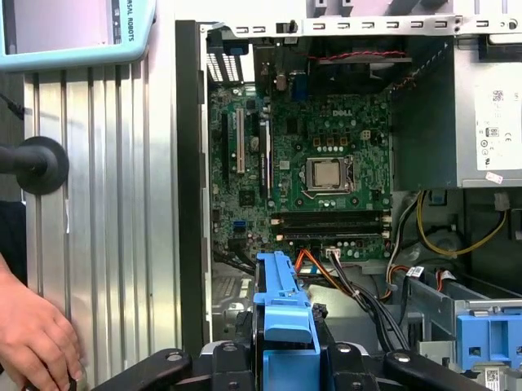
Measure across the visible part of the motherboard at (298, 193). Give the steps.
Actual size: about 20.5 cm
Opposite edges: (297, 251), (301, 100)
Apparent size = sqrt((301 - 297)^2 + (251 - 100)^2) = 151 px
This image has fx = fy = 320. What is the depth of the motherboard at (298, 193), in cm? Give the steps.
Depth = focal length * actual size / apparent size = 320 * 20.5 / 151 = 43.4 cm
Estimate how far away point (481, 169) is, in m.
0.298
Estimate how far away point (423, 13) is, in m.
0.454
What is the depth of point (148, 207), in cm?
45.8
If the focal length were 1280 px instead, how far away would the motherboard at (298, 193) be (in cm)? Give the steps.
Depth = focal length * actual size / apparent size = 1280 * 20.5 / 151 = 173.8 cm
